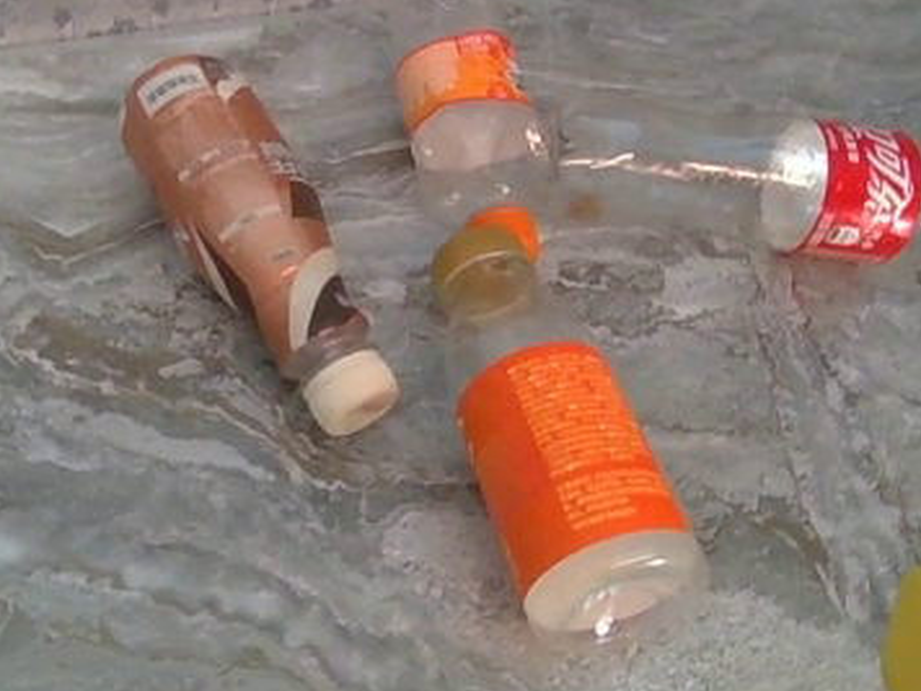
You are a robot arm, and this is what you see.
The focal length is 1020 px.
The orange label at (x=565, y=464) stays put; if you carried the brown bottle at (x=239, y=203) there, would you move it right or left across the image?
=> right
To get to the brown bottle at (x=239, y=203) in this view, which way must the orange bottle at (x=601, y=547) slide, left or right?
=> left
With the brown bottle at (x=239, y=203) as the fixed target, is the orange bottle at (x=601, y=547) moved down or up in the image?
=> up
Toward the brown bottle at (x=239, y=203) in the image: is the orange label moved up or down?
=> up
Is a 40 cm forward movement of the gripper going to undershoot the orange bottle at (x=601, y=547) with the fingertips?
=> no
